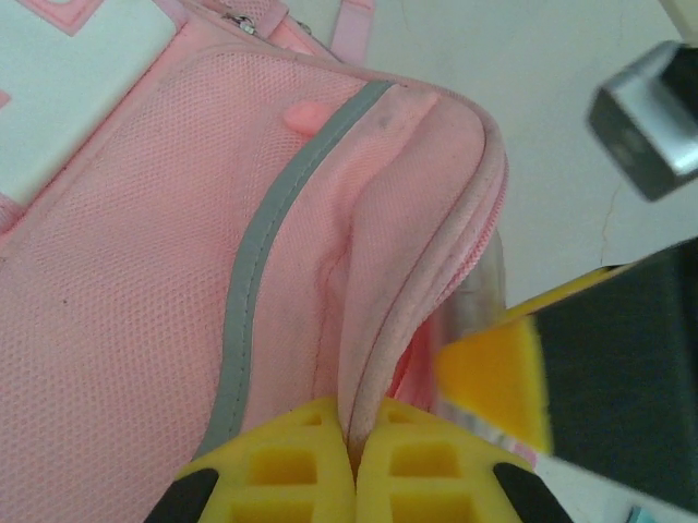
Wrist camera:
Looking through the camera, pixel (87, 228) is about 16.4 centimetres away.
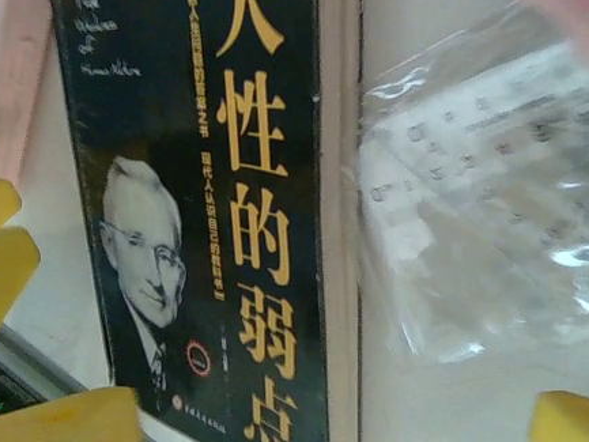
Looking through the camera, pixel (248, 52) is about 16.3 centimetres away.
